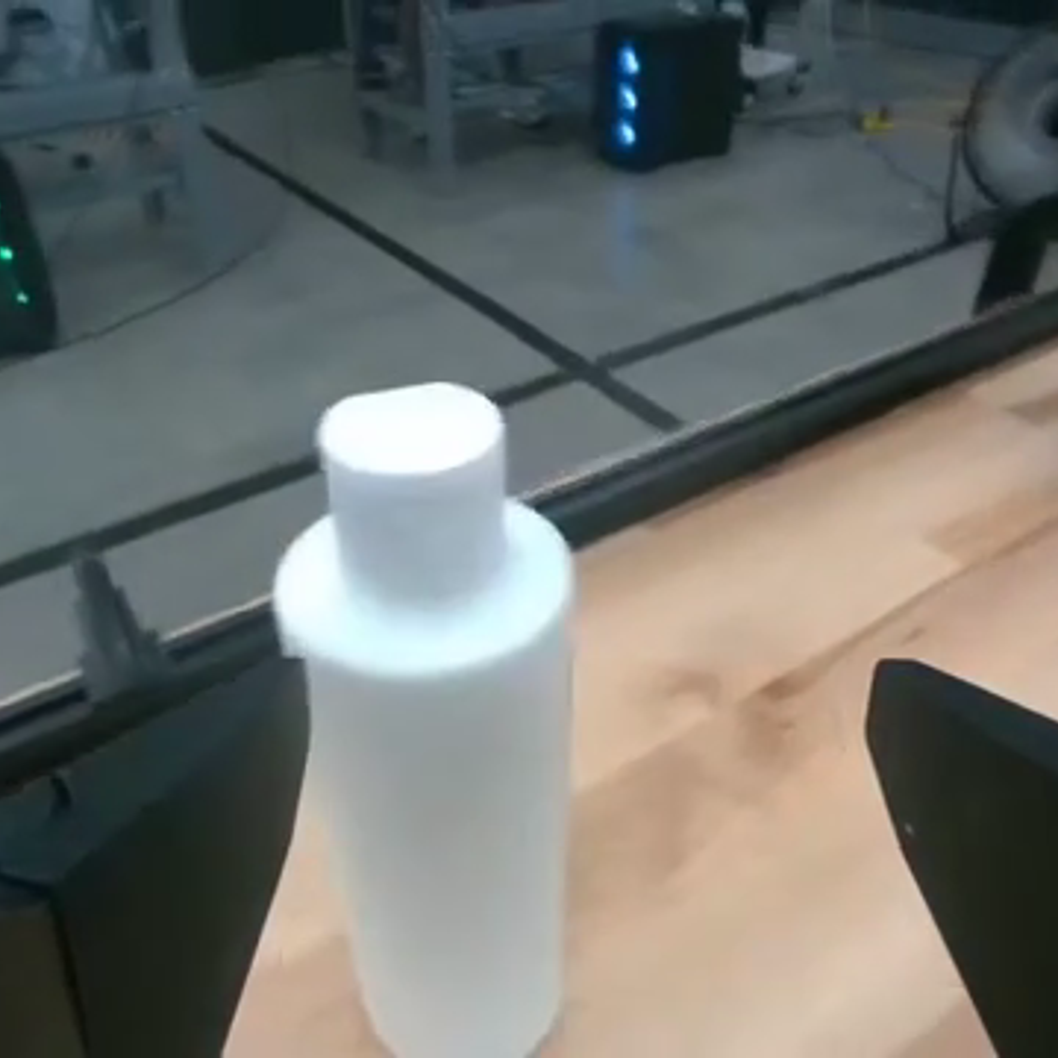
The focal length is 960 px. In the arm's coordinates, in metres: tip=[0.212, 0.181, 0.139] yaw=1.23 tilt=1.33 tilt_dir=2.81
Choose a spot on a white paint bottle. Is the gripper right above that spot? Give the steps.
White paint bottle: at (430, 747)
Going straight down, the gripper lands: below the image
Offset right in the image ≈ -0.025 m
Offset up in the image ≈ 0.024 m
Image right, in the arm's axes = (cos(yaw), sin(yaw)) = (cos(1.23), sin(1.23)) = (0.334, 0.942)
Image up, in the arm's axes = (-sin(yaw), cos(yaw)) = (-0.942, 0.334)
Move = offset right · image right + offset up · image up = -0.025 · (0.334, 0.942) + 0.024 · (-0.942, 0.334) = (-0.031, -0.016) m
New position = tip + move = (0.212, 0.181) + (-0.031, -0.016) = (0.181, 0.165) m
Distance to move = √((-0.031)² + (-0.016)²) = 0.035 m
Lined up (within 0.02 m)? 0.035 ≥ 0.02, so no
